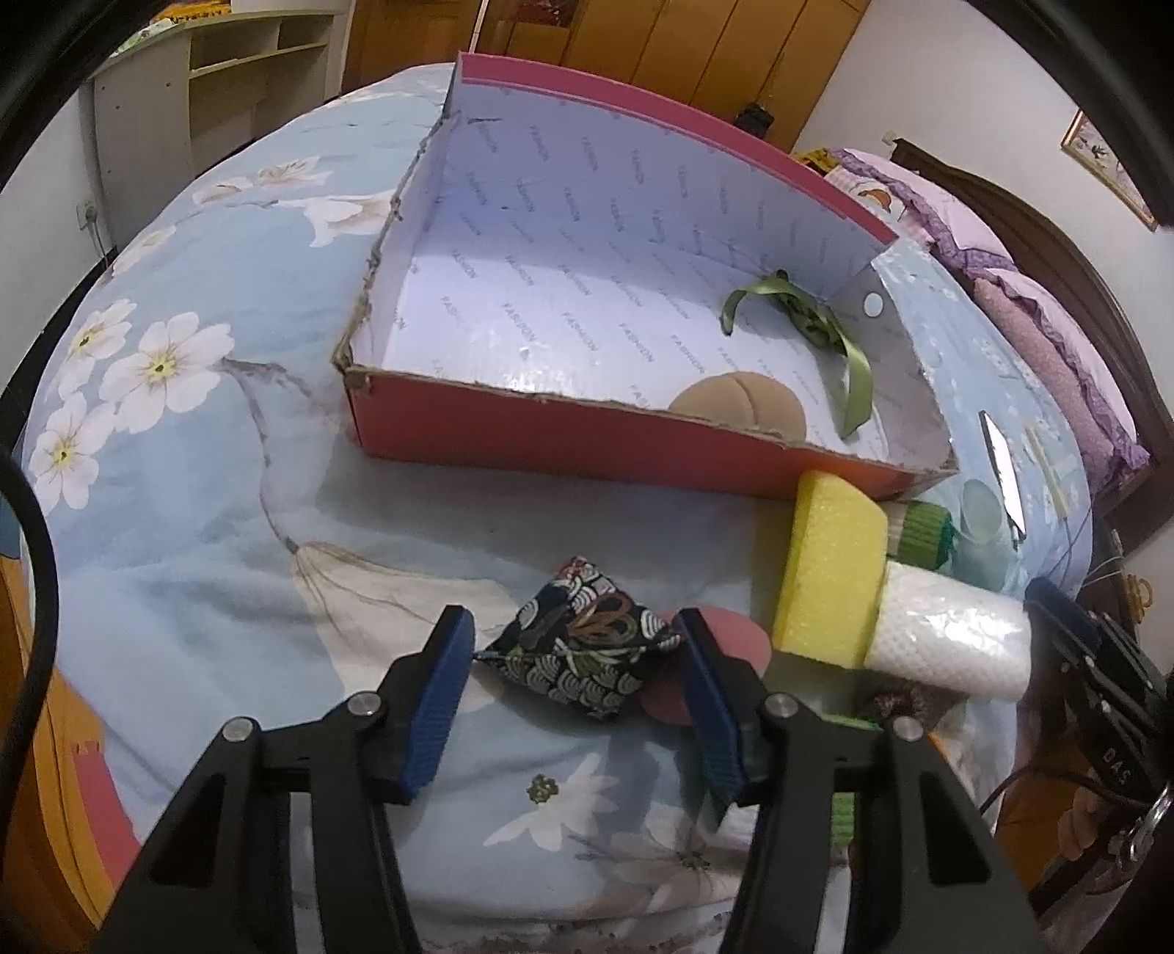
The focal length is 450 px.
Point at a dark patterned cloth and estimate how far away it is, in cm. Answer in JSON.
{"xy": [580, 643], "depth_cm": 10.8}
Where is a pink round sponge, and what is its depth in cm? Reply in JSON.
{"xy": [739, 637], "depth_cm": 12.4}
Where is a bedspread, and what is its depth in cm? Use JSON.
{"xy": [250, 564], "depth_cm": 11.1}
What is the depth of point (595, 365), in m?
0.180
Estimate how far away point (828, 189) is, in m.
0.180
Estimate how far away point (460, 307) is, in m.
0.173
